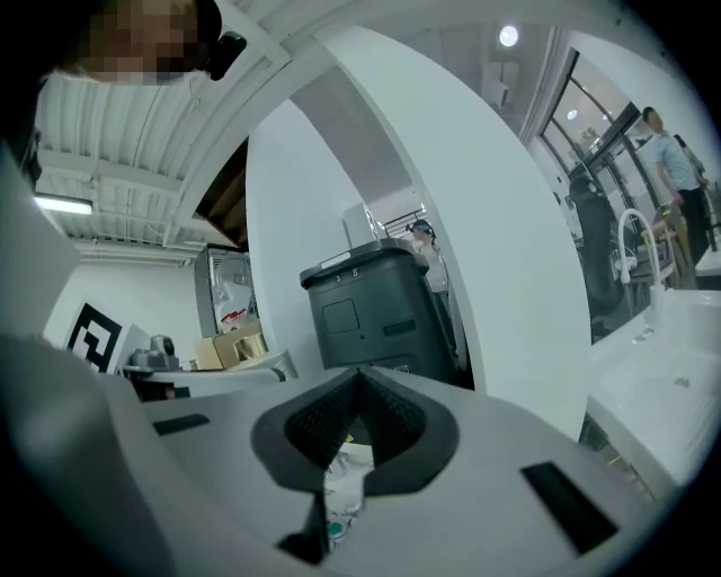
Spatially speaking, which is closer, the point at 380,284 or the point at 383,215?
the point at 380,284

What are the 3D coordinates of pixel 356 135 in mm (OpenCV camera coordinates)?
(-119, -3655, 3386)

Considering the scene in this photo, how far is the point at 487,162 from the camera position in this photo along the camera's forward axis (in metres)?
0.211

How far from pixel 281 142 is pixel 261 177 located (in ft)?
2.143

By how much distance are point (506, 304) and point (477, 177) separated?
8.22 inches

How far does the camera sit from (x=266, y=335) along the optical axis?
0.754 meters

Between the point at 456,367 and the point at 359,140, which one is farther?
the point at 359,140

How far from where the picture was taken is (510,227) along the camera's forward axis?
0.203 meters

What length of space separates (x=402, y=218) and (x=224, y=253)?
218.89 inches

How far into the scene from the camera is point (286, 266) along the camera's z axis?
92.5 centimetres

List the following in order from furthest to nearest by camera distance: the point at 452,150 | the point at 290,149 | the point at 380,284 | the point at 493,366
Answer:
the point at 290,149
the point at 380,284
the point at 452,150
the point at 493,366

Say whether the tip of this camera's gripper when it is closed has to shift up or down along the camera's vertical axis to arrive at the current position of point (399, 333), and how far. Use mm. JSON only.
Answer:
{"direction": "down", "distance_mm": 124}

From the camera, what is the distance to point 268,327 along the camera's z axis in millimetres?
746

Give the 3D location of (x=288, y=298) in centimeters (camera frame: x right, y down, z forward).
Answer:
(-39.0, 7.3, 87.1)

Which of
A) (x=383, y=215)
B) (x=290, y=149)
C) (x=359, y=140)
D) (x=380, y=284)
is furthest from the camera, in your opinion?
(x=383, y=215)

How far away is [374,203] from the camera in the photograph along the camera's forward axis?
6.088m

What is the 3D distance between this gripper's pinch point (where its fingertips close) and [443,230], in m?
0.248

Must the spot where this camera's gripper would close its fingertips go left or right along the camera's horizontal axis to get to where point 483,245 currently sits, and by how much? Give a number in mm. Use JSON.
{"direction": "right", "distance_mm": 192}

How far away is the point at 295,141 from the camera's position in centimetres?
142.3

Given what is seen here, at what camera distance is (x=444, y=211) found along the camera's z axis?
0.804 ft

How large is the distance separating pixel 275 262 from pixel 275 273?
6.6 centimetres

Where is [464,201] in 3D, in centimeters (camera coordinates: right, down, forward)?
(16.5, -13.3, 23.1)

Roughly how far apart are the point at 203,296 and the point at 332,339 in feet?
4.843

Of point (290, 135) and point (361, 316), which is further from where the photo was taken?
point (290, 135)

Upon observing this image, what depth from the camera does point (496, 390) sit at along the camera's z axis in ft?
0.674

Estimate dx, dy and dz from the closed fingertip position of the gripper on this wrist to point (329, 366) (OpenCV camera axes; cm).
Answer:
(-13.7, 31.9, 61.1)

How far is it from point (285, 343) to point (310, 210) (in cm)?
107.0
